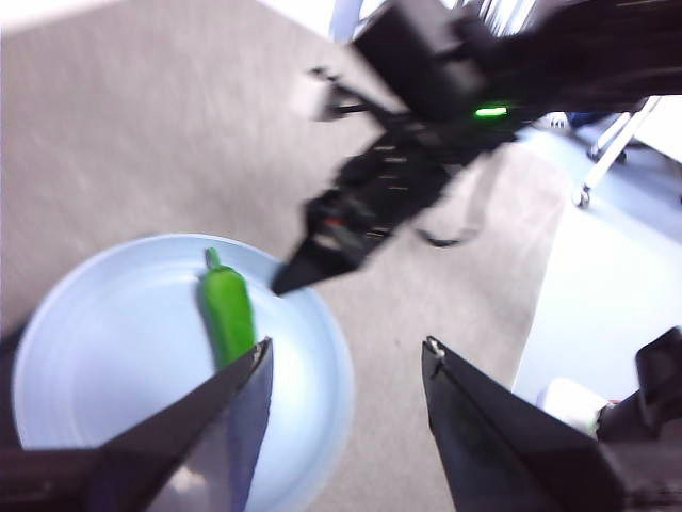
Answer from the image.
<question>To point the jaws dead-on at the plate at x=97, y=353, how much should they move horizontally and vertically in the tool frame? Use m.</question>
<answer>Left by 0.154 meters and down by 0.088 meters.</answer>
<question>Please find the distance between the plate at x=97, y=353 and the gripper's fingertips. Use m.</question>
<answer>Roughly 0.234 meters.</answer>
